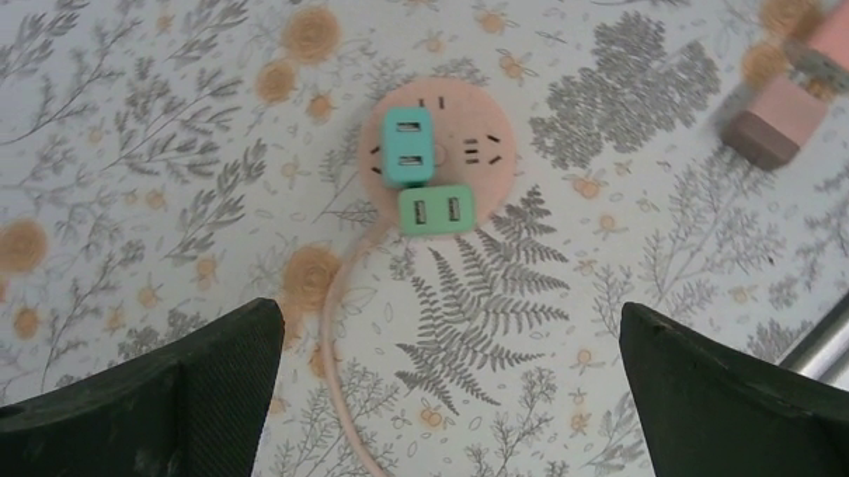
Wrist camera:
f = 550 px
the mint-blue plug near <407, 143> lateral offset: left: 1 inch
the green plug near <435, 209> fingertip range: 6 inches
the socket near <477, 150> from gripper fingertips: 8 inches
